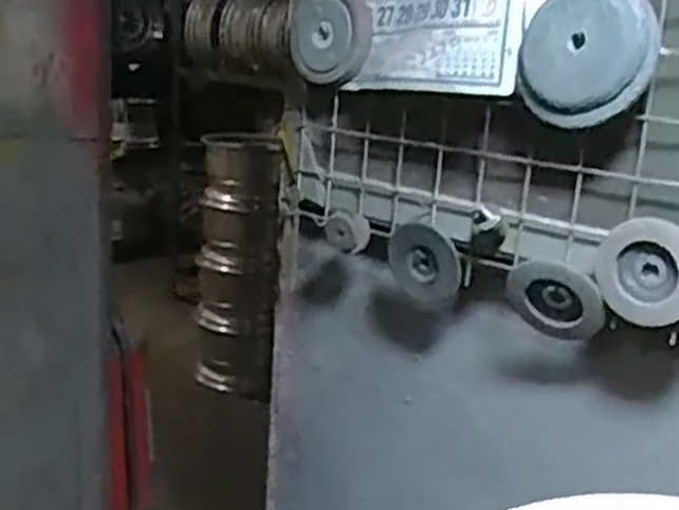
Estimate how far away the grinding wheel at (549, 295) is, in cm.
85.3
